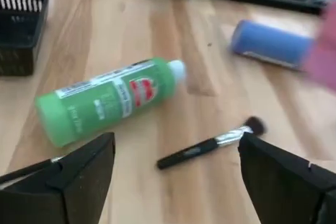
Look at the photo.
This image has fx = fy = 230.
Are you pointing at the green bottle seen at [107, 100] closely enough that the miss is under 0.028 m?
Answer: Nope
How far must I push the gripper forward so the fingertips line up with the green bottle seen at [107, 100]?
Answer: 104 mm.
